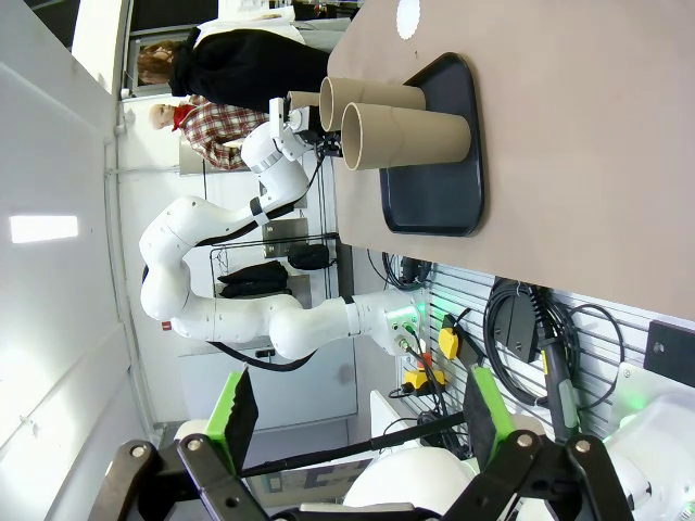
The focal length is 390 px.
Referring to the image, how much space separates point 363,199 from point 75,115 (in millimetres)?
3196

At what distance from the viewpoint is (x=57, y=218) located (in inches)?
96.42

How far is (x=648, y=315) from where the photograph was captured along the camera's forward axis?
377 millimetres

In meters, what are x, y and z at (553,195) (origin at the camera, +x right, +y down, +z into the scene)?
(0.212, -0.078, 0.364)

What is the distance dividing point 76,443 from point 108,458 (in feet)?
2.227

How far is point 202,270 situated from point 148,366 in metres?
1.342

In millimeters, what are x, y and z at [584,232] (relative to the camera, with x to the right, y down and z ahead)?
(226, -37, 329)

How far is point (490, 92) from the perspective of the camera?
0.432 meters

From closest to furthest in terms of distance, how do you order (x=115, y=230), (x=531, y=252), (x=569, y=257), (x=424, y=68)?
(x=569, y=257), (x=531, y=252), (x=424, y=68), (x=115, y=230)

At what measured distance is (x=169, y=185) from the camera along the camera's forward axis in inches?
159.80

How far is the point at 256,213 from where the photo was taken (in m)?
0.858

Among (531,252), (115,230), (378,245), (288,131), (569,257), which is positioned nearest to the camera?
(569,257)

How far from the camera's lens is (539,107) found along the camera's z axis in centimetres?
35.9

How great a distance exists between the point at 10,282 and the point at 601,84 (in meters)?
2.710

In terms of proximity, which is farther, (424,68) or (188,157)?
(188,157)

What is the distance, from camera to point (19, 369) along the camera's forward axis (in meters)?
1.696

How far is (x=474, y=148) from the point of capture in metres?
0.480

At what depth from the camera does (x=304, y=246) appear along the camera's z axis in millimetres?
4328

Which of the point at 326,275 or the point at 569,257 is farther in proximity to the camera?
the point at 326,275

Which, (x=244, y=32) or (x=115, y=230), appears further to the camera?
(x=115, y=230)

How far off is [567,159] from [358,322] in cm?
73.6

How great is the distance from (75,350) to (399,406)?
2.741 meters

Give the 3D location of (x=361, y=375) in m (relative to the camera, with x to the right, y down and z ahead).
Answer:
(0.139, 1.154, 4.266)
